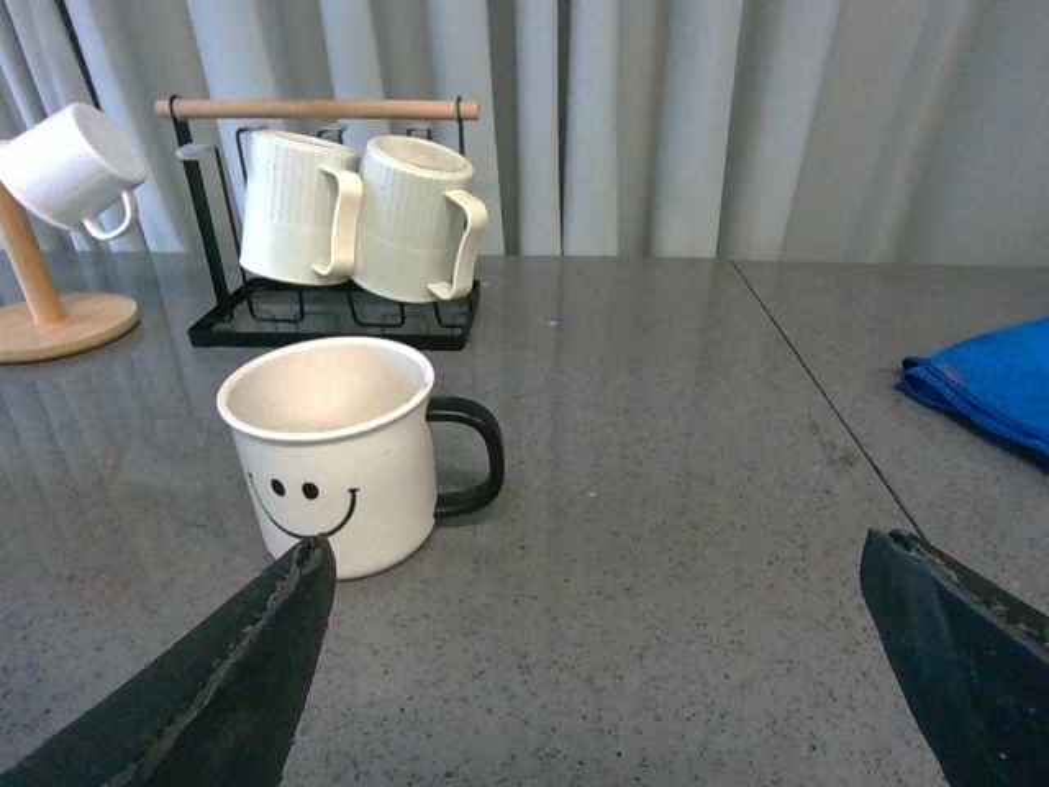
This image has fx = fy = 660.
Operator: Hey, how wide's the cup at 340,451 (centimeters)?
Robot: Approx. 10.6 cm.
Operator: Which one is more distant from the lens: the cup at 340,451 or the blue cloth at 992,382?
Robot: The blue cloth.
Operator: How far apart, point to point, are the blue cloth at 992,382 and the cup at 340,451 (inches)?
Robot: Approx. 16.0 in.
